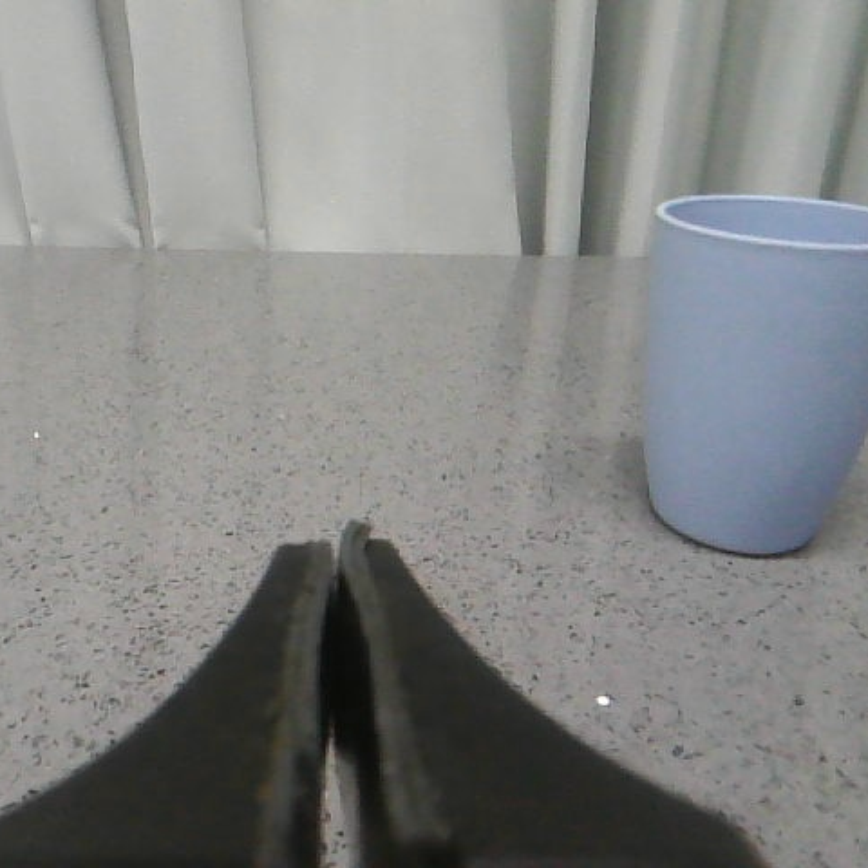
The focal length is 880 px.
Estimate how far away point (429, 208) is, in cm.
66.6
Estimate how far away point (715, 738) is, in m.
0.218
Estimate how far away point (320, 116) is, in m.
0.654
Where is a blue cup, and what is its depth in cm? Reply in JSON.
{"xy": [778, 297], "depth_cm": 24.8}
